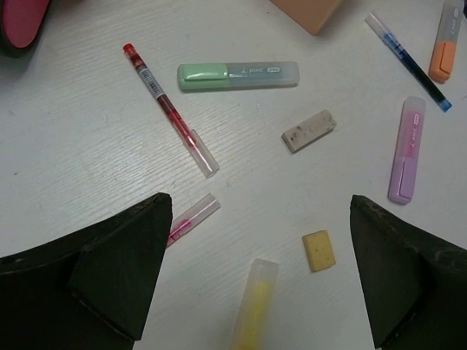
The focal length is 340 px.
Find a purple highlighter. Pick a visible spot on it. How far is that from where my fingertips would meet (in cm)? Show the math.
Where the fingertips would meet: at (258, 202), depth ≈ 14.9 cm
Purple highlighter: at (404, 173), depth ≈ 34.6 cm
Forward = object depth - fingertip depth = 34.6 - 14.9 = 19.7 cm
Right of the fingertips ≈ 14.1 cm
Down from the fingertips ≈ -0.7 cm
Distance = √(forward² + right² + down²) = √(19.7² + 14.1² + (-0.7)²) = 24.2 cm
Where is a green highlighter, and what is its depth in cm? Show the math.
Pixel: (209, 76)
Opposite edges: (178, 78), (298, 73)
Size in the image = √((298 - 178)² + (78 - 73)²) = 120 px
Actual size ≈ 11.9 cm
Distance = focal length · actual size / size in the image = 340 · 11.9 / 120 = 33.7 cm
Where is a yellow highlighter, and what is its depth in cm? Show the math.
Pixel: (263, 274)
Opposite edges: (239, 312), (266, 319)
Size in the image = √((266 - 239)² + (319 - 312)²) = 28 px
Actual size ≈ 2.4 cm
Distance = focal length · actual size / size in the image = 340 · 2.4 / 28 = 29.1 cm
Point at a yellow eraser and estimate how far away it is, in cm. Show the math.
Pixel: (317, 243)
Opposite edges: (314, 233), (323, 268)
Size in the image = √((323 - 314)² + (268 - 233)²) = 36 px
Actual size ≈ 3.3 cm
Distance = focal length · actual size / size in the image = 340 · 3.3 / 36 = 31.2 cm
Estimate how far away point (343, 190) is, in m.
0.340
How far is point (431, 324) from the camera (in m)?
0.072
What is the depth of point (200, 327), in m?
0.283
